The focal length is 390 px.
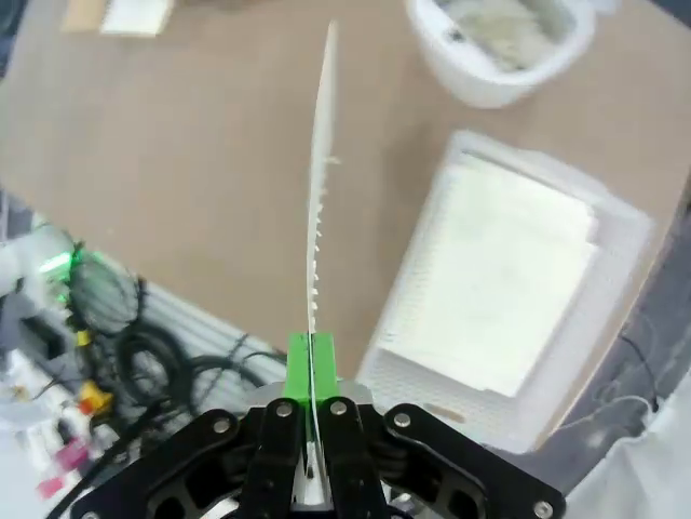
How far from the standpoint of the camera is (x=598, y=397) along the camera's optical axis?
1263 millimetres

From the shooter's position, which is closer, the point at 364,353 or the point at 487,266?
the point at 487,266

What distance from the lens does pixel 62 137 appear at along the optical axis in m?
0.519

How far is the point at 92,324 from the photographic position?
76.7 centimetres

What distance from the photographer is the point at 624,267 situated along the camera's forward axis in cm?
31.6

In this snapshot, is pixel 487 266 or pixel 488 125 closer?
pixel 488 125

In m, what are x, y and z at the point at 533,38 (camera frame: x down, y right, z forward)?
(-0.221, 0.180, 0.301)

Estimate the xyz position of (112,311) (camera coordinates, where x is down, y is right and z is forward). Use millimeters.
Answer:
(94, -514, 756)

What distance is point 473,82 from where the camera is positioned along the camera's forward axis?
0.279 m

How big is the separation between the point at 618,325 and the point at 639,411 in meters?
1.316

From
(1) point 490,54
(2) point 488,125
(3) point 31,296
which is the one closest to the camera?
(1) point 490,54

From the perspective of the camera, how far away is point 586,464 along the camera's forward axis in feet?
4.360

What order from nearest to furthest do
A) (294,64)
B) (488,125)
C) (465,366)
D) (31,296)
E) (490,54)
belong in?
(490,54)
(488,125)
(294,64)
(465,366)
(31,296)

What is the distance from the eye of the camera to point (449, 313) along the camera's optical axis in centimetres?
43.2

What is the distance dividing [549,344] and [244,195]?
0.405 meters

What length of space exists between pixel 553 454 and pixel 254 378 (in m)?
1.361

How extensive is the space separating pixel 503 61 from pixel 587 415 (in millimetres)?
1492

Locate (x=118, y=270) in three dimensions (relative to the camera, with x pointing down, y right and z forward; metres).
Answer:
(0.004, -0.477, 0.726)

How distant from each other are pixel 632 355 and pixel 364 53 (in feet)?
4.769

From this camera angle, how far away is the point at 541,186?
1.228ft

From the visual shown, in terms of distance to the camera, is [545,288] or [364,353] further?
[364,353]

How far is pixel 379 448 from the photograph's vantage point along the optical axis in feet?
0.331

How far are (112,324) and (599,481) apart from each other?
1.761 m
